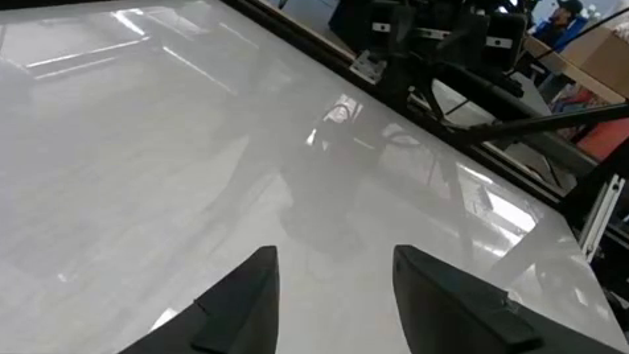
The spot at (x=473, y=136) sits 27.6 inches from the camera.
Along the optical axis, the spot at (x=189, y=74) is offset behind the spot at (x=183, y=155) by 4.4 inches.
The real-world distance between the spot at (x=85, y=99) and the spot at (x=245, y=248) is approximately 7.0 inches.
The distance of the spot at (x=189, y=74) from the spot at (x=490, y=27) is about 13.7 inches.
